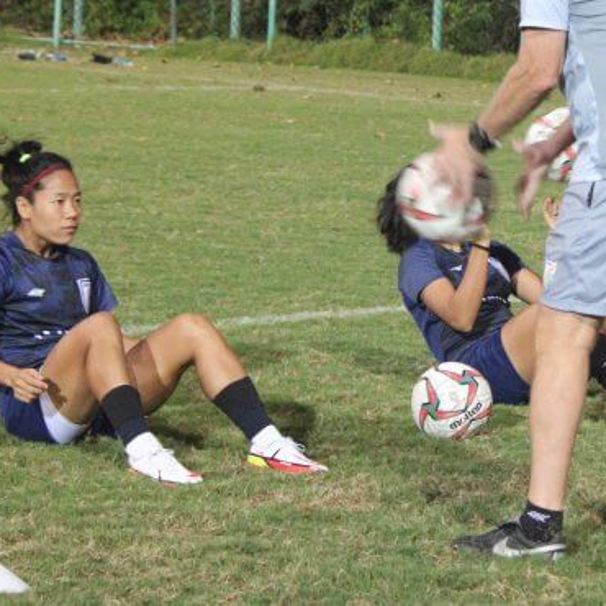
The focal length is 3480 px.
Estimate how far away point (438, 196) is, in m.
9.501
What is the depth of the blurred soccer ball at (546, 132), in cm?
1242.5
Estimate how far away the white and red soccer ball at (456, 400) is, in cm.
1147.9
